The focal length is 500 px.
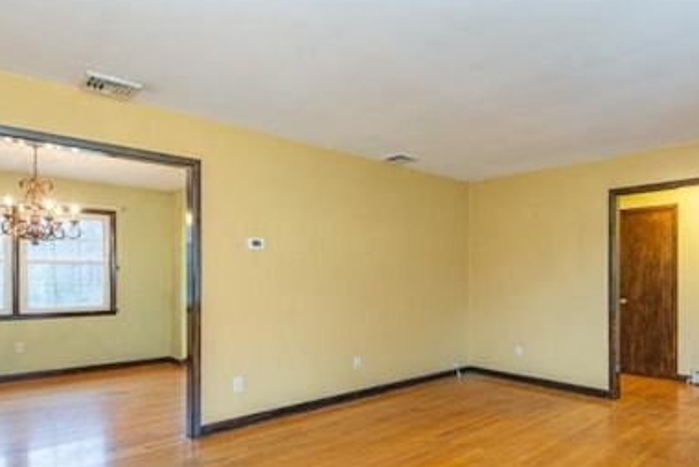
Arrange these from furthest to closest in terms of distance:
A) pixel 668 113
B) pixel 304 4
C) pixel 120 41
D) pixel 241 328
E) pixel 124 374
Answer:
pixel 124 374 → pixel 241 328 → pixel 668 113 → pixel 120 41 → pixel 304 4

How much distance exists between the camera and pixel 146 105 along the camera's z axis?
393cm

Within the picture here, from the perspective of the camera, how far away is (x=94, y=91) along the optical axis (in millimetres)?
3613

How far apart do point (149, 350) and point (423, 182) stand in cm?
463

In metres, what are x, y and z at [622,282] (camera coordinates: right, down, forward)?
(3.51, 0.62, 5.89)

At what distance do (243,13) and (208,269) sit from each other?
2206 millimetres

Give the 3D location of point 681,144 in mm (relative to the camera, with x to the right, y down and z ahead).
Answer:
(3014, -810, 4188)

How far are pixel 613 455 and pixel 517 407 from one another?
4.36ft

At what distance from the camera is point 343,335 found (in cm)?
497

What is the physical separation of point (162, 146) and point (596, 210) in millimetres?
4023

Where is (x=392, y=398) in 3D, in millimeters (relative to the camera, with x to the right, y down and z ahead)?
(467, 1701, 4982)

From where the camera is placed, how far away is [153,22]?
8.70 feet

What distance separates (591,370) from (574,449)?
1.74 metres

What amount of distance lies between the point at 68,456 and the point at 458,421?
114 inches

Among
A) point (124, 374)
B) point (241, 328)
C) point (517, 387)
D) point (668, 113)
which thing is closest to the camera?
point (668, 113)

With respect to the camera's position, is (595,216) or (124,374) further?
(124,374)

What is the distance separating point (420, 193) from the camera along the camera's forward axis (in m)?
5.76

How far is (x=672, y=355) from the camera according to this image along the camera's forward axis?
209 inches

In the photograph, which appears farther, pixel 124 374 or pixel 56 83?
pixel 124 374

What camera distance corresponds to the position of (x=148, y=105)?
155 inches

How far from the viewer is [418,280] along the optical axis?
18.6 feet

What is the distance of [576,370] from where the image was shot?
16.1 feet

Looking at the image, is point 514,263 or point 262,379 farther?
point 514,263
